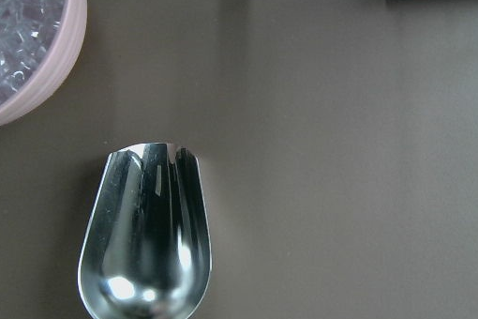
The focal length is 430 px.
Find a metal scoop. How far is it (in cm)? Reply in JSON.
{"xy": [144, 250], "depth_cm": 33.4}
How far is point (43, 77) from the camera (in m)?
0.272
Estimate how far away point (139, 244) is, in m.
0.333
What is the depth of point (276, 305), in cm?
36.2
